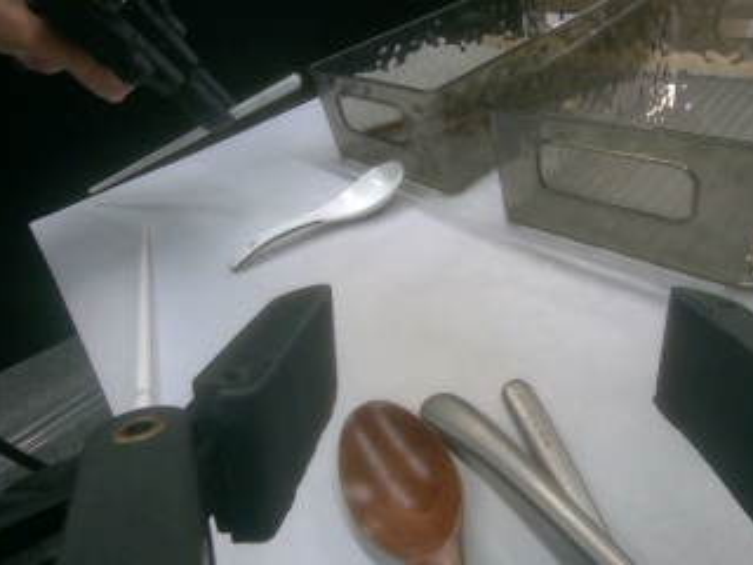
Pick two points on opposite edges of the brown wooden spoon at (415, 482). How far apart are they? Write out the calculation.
Real size ≈ 4.4 cm
Endpoints: (340, 482), (460, 482)
Size in pixels = 460 − 340 = 120 px
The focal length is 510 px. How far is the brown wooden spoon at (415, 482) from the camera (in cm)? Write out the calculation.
Distance from the camera = focal length × real size / size in pixels = 510 × 4.4 / 120 = 18.7 cm
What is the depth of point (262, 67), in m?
1.09
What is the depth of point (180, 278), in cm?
34.4
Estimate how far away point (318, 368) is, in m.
0.09
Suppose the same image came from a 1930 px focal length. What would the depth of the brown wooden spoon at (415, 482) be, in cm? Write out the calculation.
Distance from the camera = focal length × real size / size in pixels = 1930 × 4.4 / 120 = 70.8 cm
